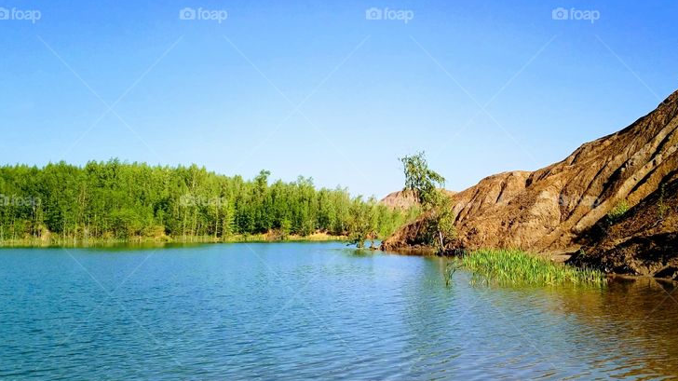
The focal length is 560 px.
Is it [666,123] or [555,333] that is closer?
[555,333]

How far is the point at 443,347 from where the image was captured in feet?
66.6

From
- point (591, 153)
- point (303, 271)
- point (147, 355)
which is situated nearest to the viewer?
point (147, 355)

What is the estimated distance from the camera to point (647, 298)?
29777 mm

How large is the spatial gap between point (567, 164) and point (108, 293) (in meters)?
62.6

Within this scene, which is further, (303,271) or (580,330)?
(303,271)

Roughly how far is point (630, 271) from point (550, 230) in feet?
81.2

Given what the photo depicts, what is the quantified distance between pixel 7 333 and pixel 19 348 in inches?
148

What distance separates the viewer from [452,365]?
17.7 metres

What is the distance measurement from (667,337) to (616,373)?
592cm

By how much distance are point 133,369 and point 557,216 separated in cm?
5984

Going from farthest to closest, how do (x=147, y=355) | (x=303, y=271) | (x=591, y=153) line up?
(x=591, y=153)
(x=303, y=271)
(x=147, y=355)

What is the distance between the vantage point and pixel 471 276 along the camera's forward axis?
146ft

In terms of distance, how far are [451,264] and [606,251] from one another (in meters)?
16.2

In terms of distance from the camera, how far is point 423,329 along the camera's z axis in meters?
24.1

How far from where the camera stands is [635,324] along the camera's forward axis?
22833 millimetres

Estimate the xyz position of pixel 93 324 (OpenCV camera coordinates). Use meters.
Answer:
(-11.47, 6.28, 26.99)

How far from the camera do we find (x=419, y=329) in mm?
24146

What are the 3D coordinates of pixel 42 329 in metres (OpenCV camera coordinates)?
(-13.33, 6.24, 26.08)

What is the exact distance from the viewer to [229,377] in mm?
17116

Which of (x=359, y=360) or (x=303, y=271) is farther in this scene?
(x=303, y=271)

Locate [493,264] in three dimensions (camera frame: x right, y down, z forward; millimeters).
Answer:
(12549, 5981, 44653)

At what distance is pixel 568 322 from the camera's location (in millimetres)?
23983
